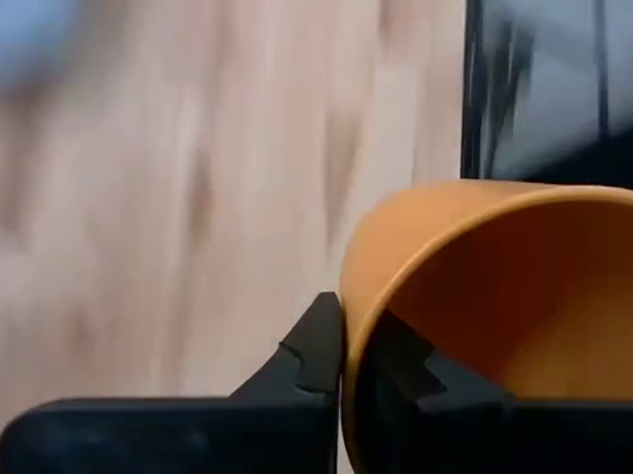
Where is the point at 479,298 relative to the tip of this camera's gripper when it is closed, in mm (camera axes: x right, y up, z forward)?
(43, 0, 30)

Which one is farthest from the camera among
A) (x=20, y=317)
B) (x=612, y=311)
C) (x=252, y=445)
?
(x=20, y=317)

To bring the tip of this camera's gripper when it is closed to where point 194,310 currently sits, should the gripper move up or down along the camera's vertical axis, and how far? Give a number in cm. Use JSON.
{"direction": "down", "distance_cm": 2.7}

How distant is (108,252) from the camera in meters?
0.254

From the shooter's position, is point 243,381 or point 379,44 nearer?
point 243,381

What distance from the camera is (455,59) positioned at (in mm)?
375

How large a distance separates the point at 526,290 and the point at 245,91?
23.2 cm

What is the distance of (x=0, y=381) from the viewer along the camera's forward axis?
0.227m

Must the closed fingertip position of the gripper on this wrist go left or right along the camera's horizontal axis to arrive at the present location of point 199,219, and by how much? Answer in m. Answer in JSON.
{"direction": "left", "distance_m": 0.086}

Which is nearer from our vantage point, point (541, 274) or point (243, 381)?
point (541, 274)

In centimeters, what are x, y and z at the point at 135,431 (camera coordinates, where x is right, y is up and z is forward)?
(-1.5, -1.6, 3.4)

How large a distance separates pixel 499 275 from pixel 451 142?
25.6 cm

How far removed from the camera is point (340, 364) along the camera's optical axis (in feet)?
0.235

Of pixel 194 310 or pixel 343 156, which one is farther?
pixel 343 156

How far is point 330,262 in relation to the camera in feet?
1.028

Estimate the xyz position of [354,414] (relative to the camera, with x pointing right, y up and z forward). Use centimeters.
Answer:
(0.7, -3.4, 8.2)

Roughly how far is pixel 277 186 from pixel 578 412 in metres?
0.275

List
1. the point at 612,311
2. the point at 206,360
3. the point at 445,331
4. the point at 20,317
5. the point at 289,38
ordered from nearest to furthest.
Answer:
the point at 612,311 < the point at 445,331 < the point at 20,317 < the point at 206,360 < the point at 289,38

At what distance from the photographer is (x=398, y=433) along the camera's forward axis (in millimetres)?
64

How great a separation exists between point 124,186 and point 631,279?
0.253 metres

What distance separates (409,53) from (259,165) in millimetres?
166

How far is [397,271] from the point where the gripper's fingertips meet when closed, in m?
0.033

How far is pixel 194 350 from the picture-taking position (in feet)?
0.887

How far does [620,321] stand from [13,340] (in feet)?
0.908

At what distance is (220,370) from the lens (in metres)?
0.276

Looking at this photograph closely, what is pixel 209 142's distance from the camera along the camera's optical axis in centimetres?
28.3

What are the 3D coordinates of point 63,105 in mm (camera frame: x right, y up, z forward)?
(-148, 77, 249)
